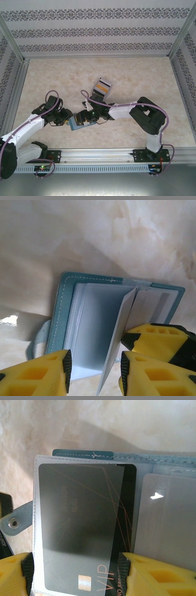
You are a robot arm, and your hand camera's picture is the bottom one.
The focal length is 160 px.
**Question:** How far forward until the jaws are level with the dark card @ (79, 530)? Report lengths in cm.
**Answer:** About 1 cm along the axis.

